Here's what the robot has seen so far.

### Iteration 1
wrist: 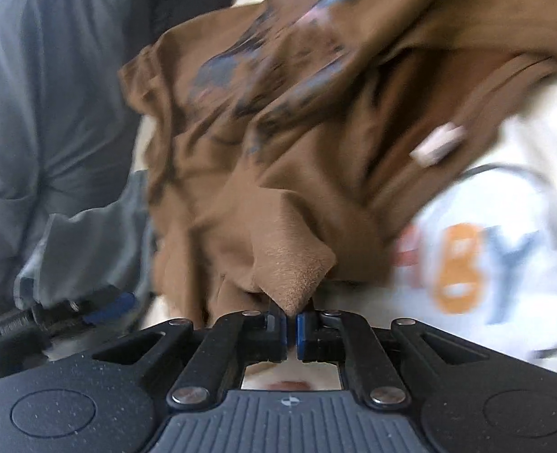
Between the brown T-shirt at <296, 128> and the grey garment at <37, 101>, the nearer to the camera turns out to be the brown T-shirt.

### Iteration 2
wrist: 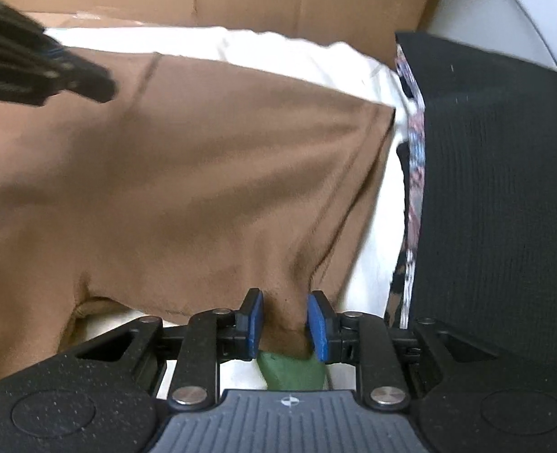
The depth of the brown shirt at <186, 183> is 20cm.
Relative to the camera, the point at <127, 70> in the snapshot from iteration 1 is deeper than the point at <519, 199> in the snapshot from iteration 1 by 33cm.
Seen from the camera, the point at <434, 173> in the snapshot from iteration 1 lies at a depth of 17cm.

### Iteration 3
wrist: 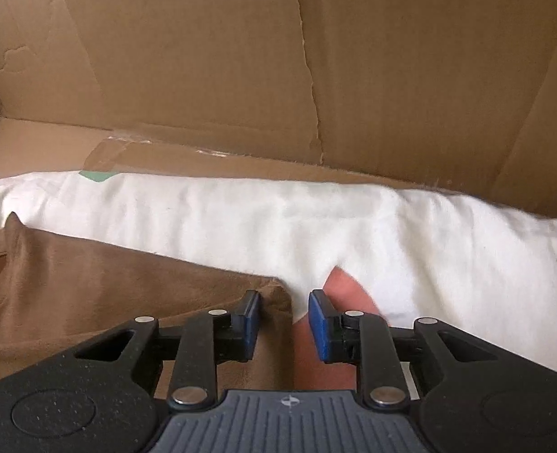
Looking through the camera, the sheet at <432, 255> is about 16cm away.
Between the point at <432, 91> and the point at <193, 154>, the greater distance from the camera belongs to the point at <193, 154>.
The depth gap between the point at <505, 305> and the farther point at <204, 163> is 11cm.
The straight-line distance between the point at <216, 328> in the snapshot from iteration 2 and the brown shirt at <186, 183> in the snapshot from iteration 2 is 13cm.
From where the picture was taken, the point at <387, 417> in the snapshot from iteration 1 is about 5cm away.
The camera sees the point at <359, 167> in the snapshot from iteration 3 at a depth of 21cm.
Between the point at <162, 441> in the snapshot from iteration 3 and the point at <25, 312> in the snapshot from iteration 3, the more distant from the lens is the point at <25, 312> in the snapshot from iteration 3.
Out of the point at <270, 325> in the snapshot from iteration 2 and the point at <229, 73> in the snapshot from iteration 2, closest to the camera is the point at <270, 325> in the snapshot from iteration 2.
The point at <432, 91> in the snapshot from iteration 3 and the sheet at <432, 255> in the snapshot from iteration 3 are 8cm apart.
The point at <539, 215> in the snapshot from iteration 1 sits 12cm from the camera.
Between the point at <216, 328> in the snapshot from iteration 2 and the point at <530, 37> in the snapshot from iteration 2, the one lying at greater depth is the point at <530, 37> in the snapshot from iteration 2.
